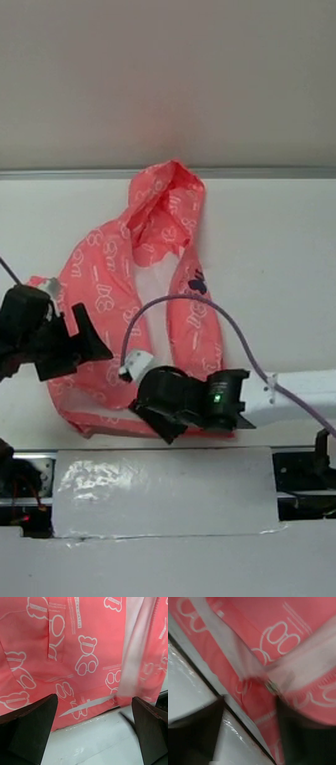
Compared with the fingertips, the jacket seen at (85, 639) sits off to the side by 1.5 centimeters to the left.
